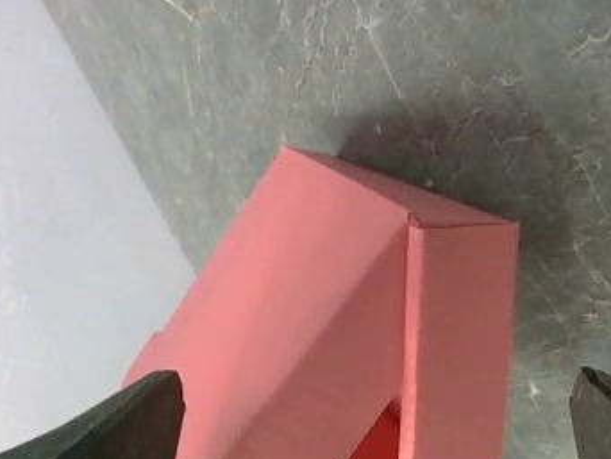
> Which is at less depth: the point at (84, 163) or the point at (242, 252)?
The point at (242, 252) sits closer.
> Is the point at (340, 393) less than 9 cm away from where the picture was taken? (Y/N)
N
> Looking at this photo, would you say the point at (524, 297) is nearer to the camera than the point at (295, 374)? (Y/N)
N
